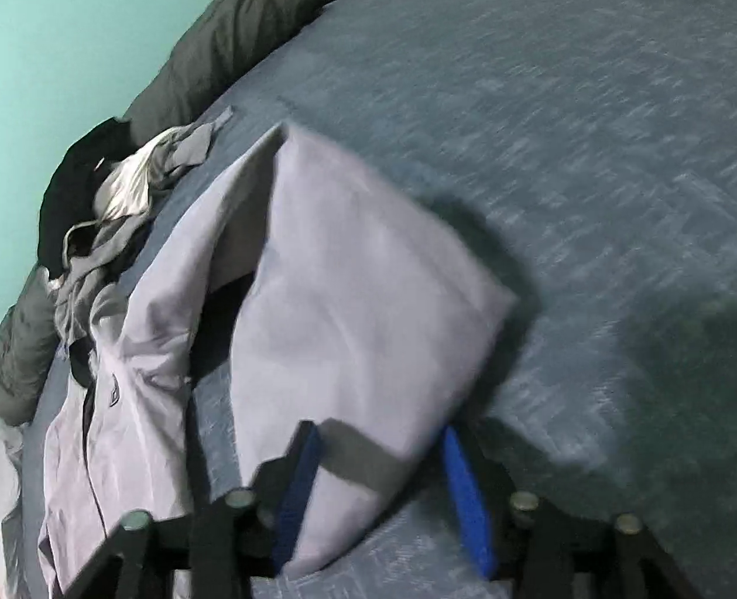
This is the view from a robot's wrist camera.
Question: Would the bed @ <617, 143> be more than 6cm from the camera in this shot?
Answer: yes

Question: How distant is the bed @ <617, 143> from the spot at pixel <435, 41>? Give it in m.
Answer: 0.24m

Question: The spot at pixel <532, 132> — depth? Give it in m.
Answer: 0.17m

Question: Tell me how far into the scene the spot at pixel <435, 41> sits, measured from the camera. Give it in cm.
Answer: 28cm

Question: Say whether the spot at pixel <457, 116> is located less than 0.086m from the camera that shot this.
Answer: no

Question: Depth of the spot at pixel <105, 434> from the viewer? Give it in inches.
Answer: 12in

